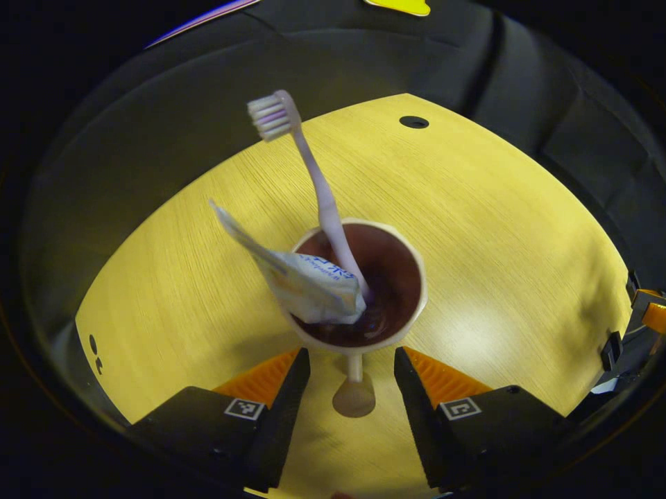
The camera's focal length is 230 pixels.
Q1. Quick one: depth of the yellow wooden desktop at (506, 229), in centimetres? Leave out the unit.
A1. 21.9

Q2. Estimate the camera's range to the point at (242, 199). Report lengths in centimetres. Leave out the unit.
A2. 28.1

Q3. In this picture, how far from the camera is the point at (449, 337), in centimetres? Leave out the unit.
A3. 17.8

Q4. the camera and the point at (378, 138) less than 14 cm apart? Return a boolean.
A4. false

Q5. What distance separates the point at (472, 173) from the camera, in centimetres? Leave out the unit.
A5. 26.3

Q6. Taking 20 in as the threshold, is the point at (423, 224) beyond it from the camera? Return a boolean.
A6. false

